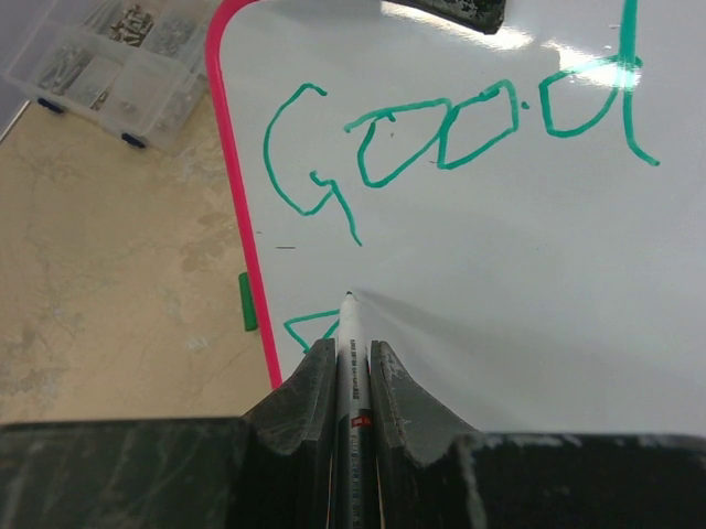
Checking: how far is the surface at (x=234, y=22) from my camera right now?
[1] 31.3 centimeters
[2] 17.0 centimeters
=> 2
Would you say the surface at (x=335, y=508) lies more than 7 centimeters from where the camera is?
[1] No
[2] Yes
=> 2
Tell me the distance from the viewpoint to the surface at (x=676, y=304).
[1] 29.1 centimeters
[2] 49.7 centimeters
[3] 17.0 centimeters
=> 3
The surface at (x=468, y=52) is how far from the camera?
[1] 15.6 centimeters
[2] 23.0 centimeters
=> 1
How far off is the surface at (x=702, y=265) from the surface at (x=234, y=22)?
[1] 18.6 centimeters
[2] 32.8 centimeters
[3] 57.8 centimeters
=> 1
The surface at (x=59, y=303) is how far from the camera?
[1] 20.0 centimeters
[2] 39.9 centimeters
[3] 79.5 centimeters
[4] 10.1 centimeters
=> 2
